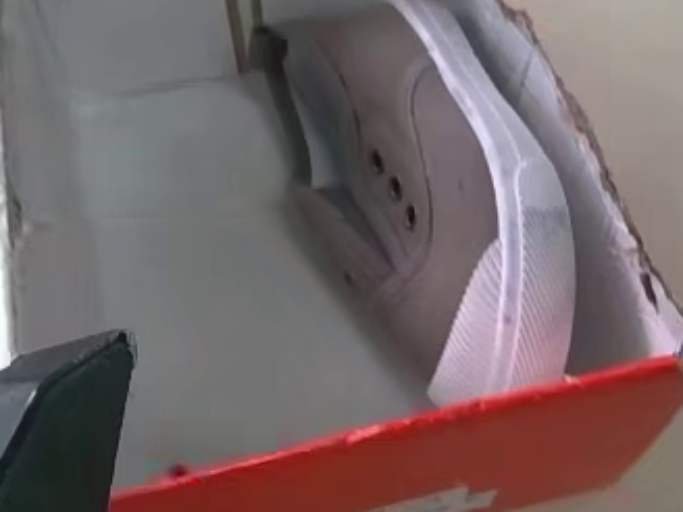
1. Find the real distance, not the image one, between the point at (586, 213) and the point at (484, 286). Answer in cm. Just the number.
2.9
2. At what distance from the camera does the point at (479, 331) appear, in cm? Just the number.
19.2
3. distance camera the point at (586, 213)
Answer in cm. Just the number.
19.3
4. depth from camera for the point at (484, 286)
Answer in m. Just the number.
0.193
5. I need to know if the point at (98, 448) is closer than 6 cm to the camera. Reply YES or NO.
NO
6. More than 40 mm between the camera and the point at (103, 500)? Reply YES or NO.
YES
